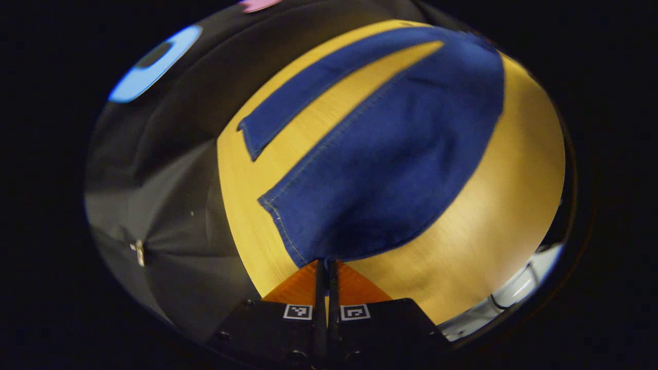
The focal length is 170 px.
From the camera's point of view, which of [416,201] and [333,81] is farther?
[333,81]

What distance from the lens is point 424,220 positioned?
129 millimetres

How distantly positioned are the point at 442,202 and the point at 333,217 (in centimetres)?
11.0

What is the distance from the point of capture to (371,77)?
0.628 ft

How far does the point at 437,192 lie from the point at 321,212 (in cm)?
12.2

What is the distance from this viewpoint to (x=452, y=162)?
12.3cm

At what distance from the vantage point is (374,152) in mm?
165

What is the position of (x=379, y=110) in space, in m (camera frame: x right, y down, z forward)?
(0.056, -0.106, 0.172)

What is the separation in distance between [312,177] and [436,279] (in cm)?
18.7

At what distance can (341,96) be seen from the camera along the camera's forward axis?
8.32 inches

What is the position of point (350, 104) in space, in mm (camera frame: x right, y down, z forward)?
(24, -130, 198)

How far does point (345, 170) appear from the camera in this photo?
17.9 centimetres

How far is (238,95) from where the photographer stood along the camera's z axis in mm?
372

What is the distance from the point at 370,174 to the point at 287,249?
0.474 ft

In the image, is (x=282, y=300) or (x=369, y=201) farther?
(x=369, y=201)

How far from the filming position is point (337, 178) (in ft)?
0.593

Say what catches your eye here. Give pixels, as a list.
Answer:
- metal clip (140,252)

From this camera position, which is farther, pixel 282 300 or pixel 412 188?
pixel 412 188
